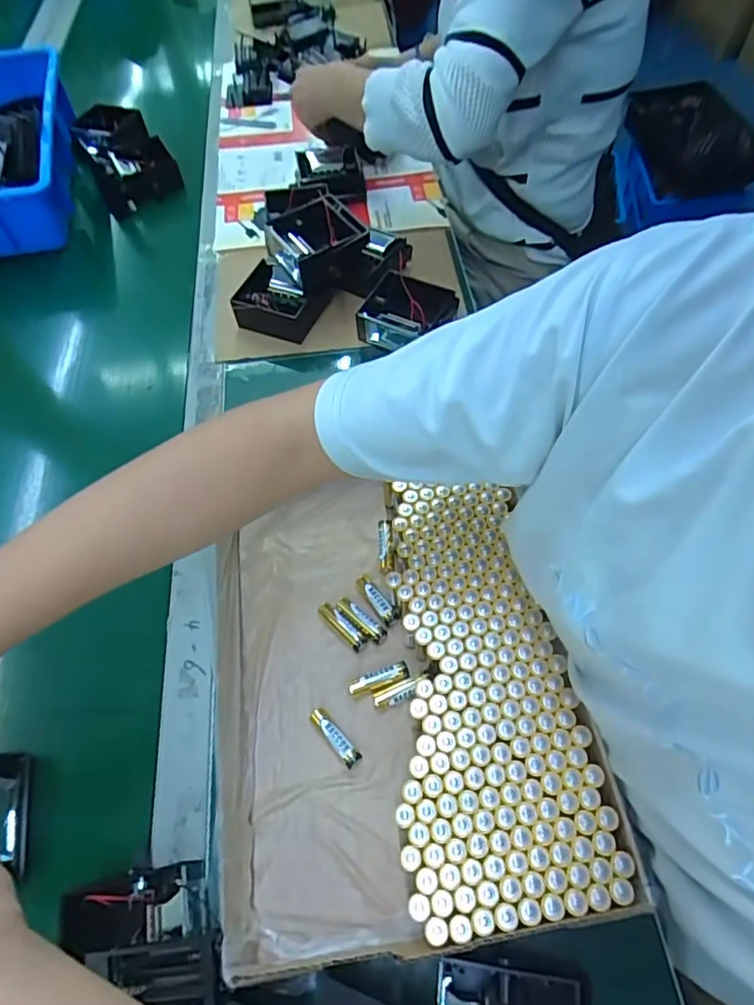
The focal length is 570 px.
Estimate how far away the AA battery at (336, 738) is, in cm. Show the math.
Endpoints: (312, 711), (356, 763)
Actual size ≈ 5.1 cm
Apparent size = sqrt((356 - 312)^2 + (763 - 711)^2) = 68 px
Distance = focal length * actual size / apparent size = 570 * 5.1 / 68 = 42.8 cm
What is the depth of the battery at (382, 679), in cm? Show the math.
Endpoints: (348, 691), (408, 669)
Actual size ≈ 5.1 cm
Apparent size = sqrt((408 - 348)^2 + (691 - 669)^2) = 64 px
Distance = focal length * actual size / apparent size = 570 * 5.1 / 64 = 45.4 cm
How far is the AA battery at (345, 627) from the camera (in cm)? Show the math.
Endpoints: (321, 605), (362, 648)
Actual size ≈ 5.0 cm
Apparent size = sqrt((362 - 321)^2 + (648 - 605)^2) = 59 px
Distance = focal length * actual size / apparent size = 570 * 5.0 / 59 = 48.3 cm
